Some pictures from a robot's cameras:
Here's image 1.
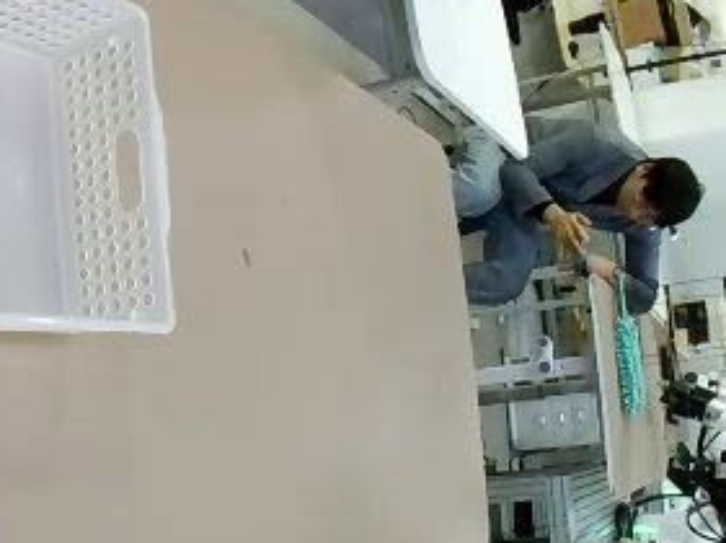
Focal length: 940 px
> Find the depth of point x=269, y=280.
about 80.6 centimeters
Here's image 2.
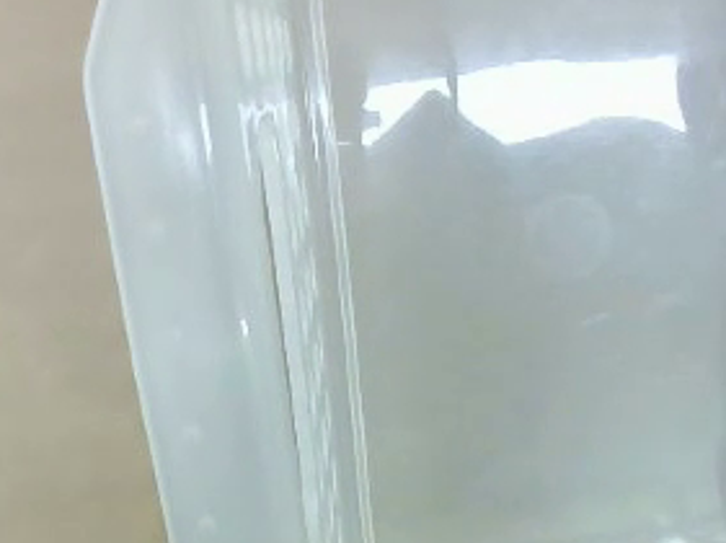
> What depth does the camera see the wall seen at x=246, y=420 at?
about 8.9 centimeters
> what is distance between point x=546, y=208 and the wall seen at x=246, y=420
about 11.1 centimeters
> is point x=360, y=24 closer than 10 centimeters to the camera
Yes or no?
no
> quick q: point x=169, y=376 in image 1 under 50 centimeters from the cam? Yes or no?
no
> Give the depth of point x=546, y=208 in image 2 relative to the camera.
about 18.5 centimeters
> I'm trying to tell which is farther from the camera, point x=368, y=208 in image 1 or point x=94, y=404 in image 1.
point x=368, y=208 in image 1
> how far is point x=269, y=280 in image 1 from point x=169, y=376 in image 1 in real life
about 17.6 centimeters
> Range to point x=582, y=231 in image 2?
about 18.6 centimeters
